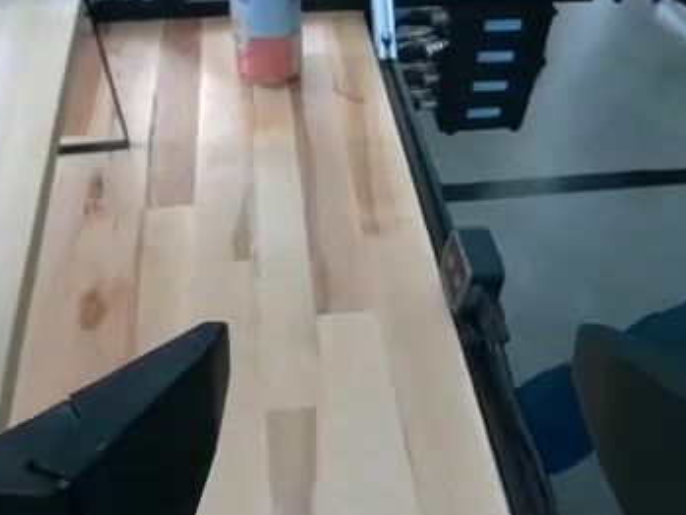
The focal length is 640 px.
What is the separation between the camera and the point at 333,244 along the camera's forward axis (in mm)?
493

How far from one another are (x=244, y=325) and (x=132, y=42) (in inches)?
15.75

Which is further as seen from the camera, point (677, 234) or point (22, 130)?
point (677, 234)

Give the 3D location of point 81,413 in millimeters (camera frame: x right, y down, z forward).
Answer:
(-29, 18, 72)

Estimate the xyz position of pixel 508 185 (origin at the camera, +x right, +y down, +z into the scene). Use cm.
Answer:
(46.3, -20.2, 177.7)

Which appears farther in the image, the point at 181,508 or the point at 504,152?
the point at 504,152

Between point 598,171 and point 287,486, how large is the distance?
168.9 centimetres

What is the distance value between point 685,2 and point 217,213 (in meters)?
2.606

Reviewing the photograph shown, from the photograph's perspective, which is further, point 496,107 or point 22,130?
point 496,107

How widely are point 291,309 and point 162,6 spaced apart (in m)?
0.439

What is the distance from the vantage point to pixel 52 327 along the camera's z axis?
439 mm

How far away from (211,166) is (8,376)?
0.323 m

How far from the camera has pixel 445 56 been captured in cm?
78.7

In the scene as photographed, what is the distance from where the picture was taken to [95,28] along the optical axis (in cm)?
69.0

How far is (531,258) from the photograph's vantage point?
1598mm

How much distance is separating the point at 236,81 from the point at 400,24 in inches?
9.55

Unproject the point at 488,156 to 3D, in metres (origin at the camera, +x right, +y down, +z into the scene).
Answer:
(0.427, -0.298, 1.860)

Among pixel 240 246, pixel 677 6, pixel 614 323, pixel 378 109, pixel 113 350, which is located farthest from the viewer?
pixel 677 6

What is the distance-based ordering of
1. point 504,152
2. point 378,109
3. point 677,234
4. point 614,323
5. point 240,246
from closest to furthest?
point 240,246, point 378,109, point 614,323, point 677,234, point 504,152

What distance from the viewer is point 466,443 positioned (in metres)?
0.388

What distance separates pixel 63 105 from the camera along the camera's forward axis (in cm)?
37.7

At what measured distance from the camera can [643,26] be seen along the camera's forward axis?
239.0 cm

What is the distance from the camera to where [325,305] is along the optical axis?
1.490 feet
